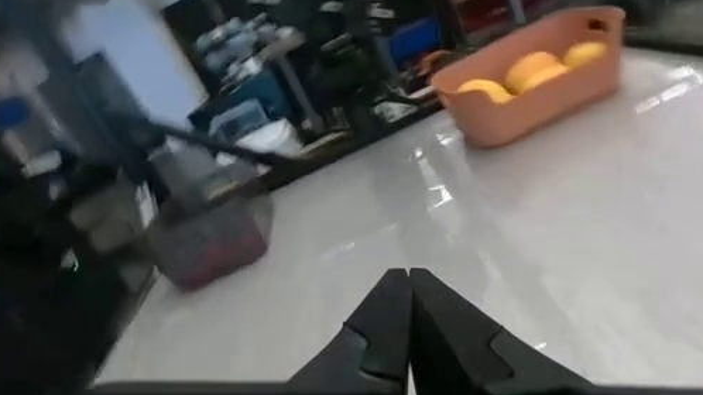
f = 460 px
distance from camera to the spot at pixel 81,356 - 253.8 cm
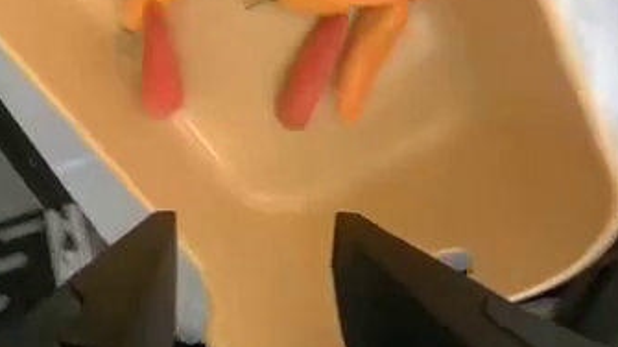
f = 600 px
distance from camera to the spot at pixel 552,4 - 15.0 cm
